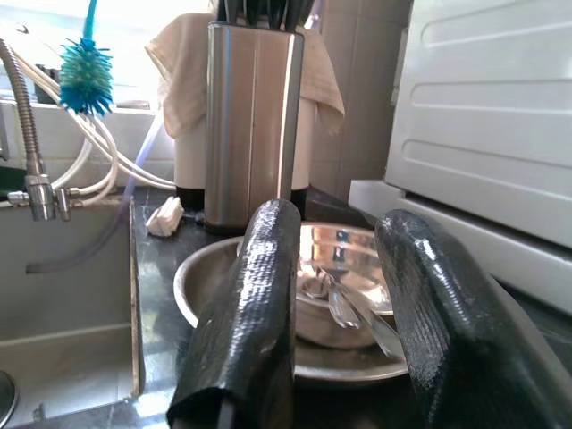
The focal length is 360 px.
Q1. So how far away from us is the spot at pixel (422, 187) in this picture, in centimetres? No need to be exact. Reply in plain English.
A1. From where the picture was taken, the spot at pixel (422, 187) is about 54cm away.

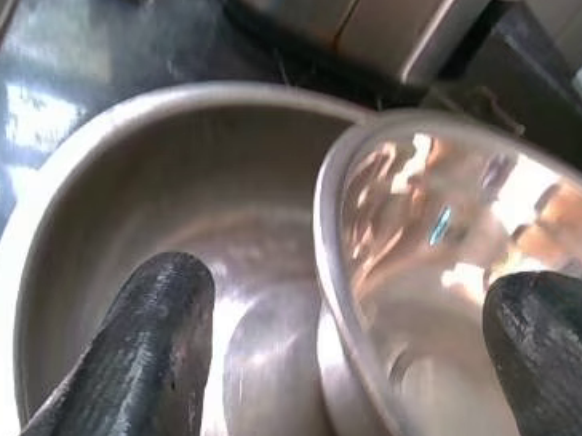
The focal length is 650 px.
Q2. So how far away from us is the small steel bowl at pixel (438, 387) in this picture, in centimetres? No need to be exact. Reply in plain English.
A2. From where the picture was taken, the small steel bowl at pixel (438, 387) is about 18cm away.

